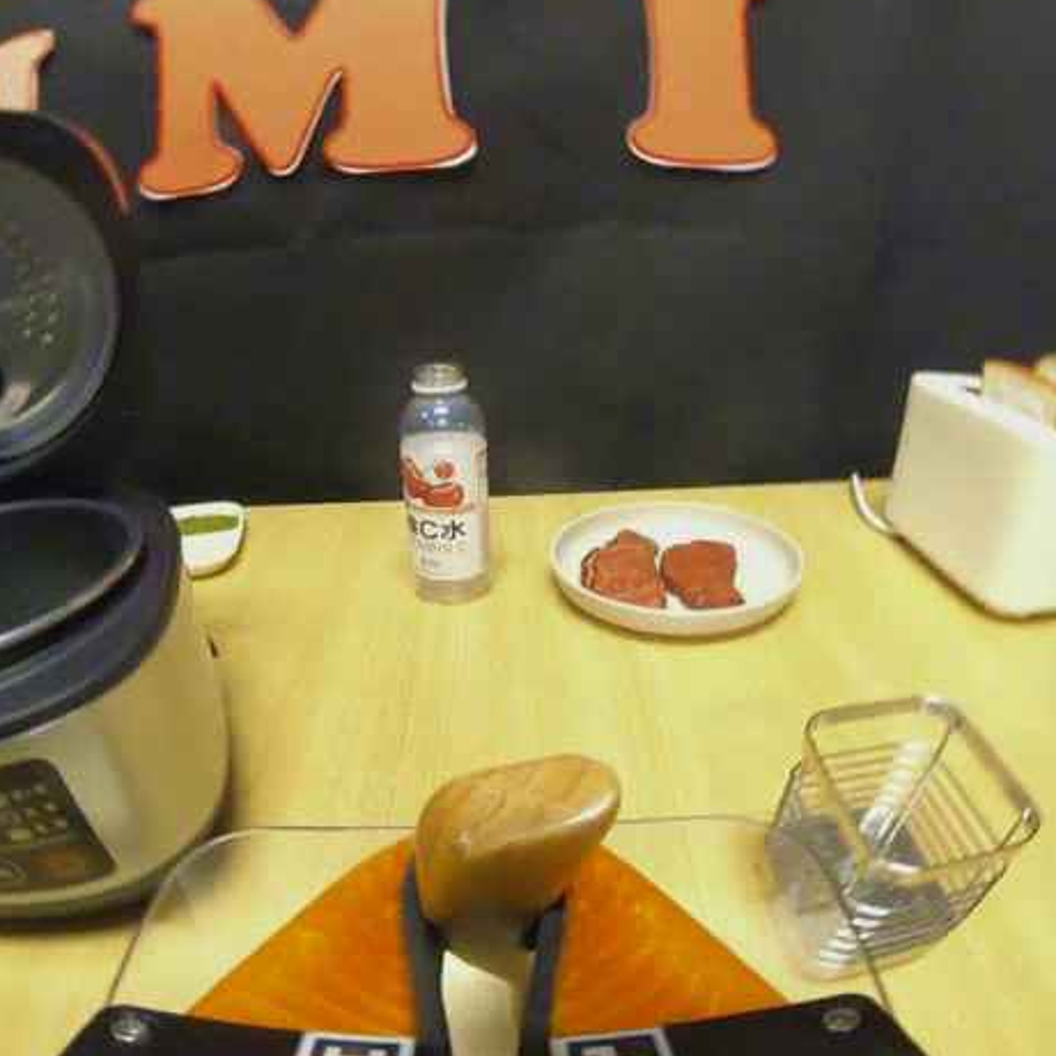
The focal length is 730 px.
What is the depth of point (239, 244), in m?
0.701
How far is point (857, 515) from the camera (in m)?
0.692
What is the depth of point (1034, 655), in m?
0.412
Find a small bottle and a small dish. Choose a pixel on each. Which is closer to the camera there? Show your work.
Small bottle: pixel (444, 441), depth ≈ 52.3 cm
Small dish: pixel (680, 522), depth ≈ 65.8 cm
Comparison: 52.3 < 65.8
Answer: small bottle
